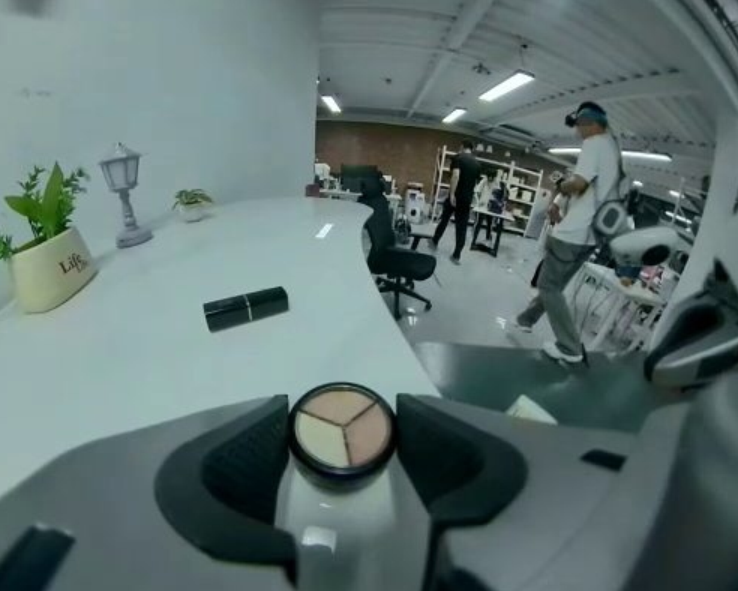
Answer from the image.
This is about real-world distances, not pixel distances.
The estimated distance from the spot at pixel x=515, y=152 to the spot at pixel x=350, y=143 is 4.34 meters.
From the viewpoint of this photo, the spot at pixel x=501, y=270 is 3.37 meters away.
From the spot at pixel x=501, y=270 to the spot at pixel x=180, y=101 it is 3.98 meters.
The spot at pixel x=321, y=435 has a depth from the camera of 0.09 meters.
